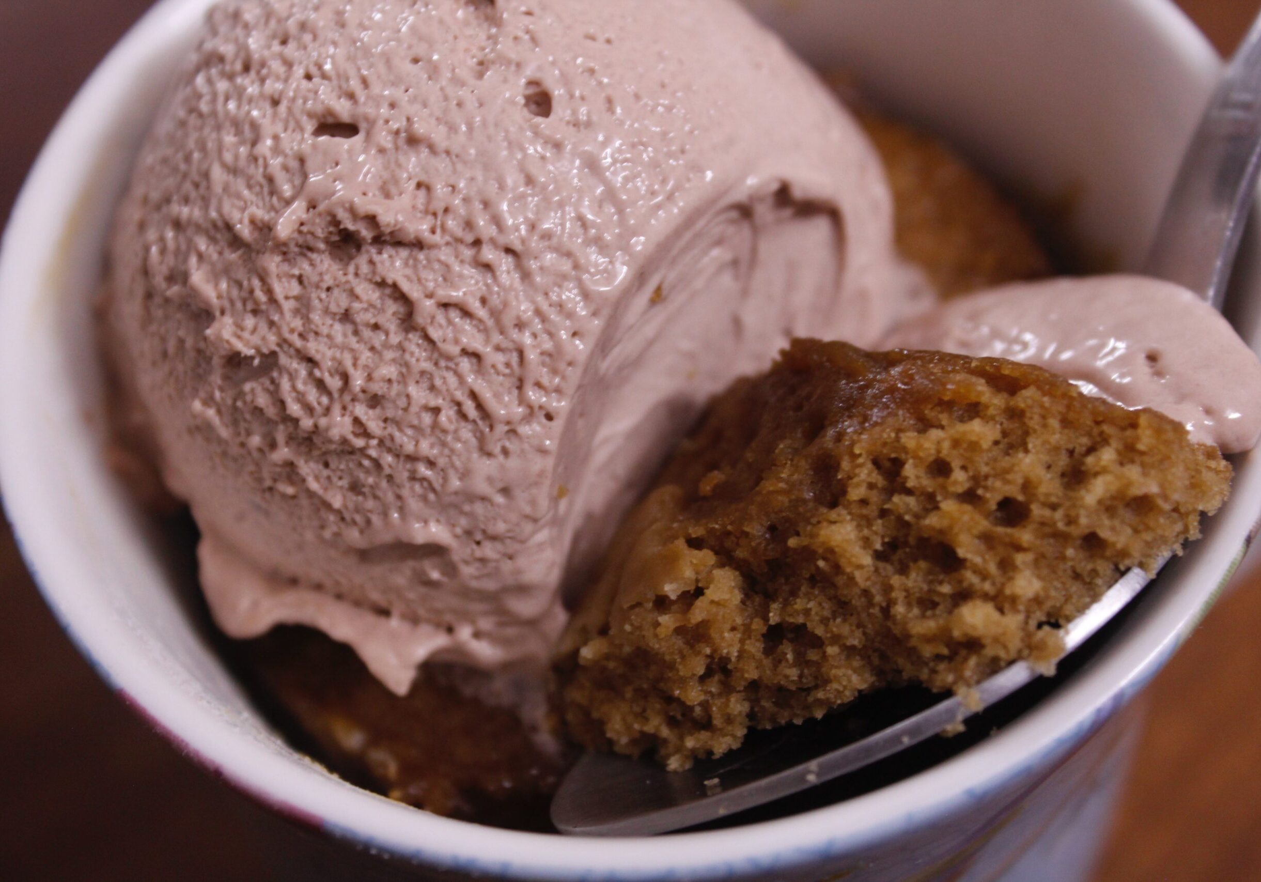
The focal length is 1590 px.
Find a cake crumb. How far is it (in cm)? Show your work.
Position in the image: (870, 543)
Edges: (562, 654), (1183, 427)
Apparent size = sqrt((1183 - 562)**2 + (654 - 427)**2) = 661 px
Real size ~ 4.0 cm
Distance from the camera = focal length * real size / apparent size = 1590 * 4.0 / 661 = 9.6 cm
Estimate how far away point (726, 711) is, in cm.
9.9
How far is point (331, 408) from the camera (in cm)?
10.3
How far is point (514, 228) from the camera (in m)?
0.102
